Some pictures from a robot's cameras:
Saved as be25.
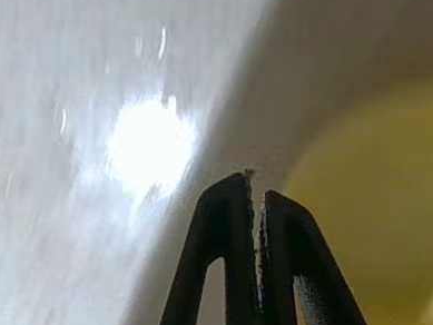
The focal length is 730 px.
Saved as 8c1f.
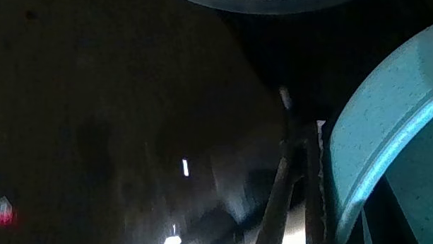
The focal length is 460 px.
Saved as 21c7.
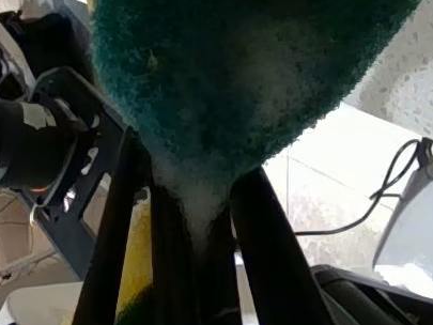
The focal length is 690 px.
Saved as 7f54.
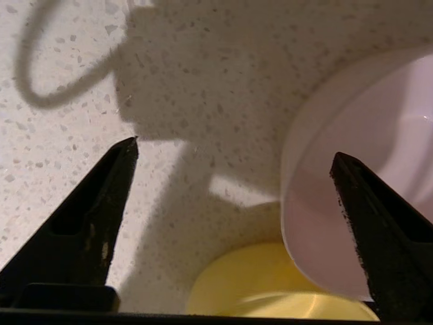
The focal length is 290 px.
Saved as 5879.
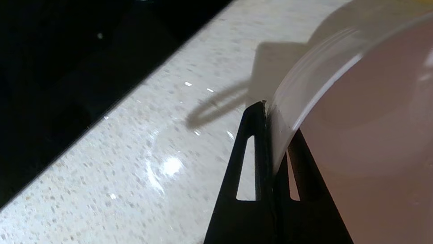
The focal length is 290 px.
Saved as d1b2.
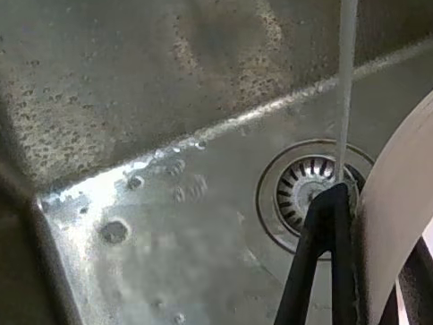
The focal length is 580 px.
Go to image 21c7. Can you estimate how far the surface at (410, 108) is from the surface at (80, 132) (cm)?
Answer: 40.1
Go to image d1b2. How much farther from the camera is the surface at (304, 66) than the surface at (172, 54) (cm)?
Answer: 7.4
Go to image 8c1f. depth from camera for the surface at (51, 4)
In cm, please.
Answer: 22.2
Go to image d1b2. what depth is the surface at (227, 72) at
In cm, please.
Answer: 50.7
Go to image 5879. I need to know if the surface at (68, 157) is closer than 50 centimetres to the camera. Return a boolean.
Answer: true
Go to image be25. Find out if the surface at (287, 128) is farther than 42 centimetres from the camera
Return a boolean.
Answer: false
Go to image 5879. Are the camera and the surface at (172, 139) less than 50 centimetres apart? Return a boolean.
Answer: true
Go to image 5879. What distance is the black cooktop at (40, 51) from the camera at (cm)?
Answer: 22.8
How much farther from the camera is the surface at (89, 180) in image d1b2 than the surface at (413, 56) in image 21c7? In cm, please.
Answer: 21.5
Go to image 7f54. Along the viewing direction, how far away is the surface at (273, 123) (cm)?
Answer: 15.5
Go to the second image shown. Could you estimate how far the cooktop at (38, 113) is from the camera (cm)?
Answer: 22.7
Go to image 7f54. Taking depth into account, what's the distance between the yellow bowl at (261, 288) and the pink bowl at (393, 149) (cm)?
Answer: 10.6
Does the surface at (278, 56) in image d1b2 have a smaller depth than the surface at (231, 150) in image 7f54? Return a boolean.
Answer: false
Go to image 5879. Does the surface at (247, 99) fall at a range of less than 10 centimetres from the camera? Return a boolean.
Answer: false
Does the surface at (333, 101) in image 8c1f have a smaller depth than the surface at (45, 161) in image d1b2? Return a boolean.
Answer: true
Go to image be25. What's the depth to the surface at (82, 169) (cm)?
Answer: 27.8
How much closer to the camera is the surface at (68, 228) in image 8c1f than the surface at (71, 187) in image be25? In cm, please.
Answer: 5.6
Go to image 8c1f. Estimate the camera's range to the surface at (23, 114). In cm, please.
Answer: 22.8
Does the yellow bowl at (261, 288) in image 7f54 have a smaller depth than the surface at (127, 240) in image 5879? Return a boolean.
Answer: true
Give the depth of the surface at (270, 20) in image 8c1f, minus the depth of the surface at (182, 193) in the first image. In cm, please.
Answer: -7.7
